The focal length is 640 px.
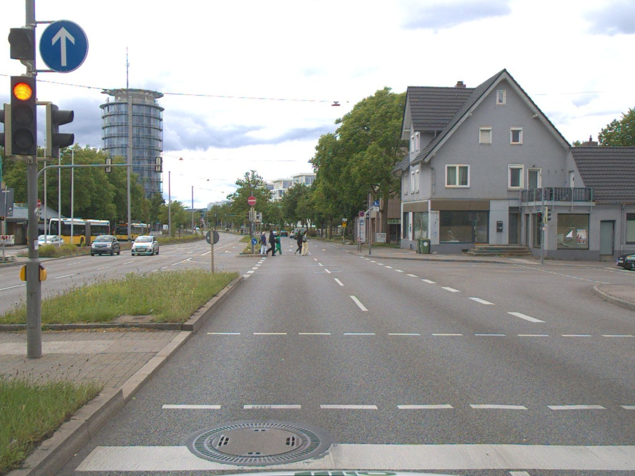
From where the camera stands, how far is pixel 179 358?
309 inches

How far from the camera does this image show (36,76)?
743 cm

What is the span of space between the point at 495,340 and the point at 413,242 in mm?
40449

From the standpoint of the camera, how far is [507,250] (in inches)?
1680

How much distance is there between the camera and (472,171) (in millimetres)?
43992

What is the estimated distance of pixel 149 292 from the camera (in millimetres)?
12906

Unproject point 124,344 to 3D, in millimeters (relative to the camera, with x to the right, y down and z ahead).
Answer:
(-2584, 1357, 8576)

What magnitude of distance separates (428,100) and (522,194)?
9964mm

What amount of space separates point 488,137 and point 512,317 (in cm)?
3371

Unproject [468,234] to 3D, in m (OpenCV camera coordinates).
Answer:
(10.40, -0.22, 44.33)

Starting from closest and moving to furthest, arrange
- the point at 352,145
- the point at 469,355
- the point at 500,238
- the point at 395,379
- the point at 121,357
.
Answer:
the point at 395,379 < the point at 121,357 < the point at 469,355 < the point at 500,238 < the point at 352,145

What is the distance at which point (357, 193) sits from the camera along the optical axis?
68950mm

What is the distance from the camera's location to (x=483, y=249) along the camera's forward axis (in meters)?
42.6

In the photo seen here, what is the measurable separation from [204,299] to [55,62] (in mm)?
5774

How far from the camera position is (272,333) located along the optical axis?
9874 mm

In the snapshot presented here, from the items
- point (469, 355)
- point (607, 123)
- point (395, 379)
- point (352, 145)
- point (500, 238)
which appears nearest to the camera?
point (395, 379)

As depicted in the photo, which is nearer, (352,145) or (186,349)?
(186,349)

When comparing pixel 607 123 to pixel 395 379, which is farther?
pixel 607 123

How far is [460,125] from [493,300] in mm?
30203

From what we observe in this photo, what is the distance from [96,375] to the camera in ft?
21.9

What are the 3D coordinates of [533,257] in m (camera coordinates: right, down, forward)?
(13.90, 1.17, 41.45)

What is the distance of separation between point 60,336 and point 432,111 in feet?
136

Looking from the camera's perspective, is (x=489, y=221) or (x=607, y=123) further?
(x=607, y=123)
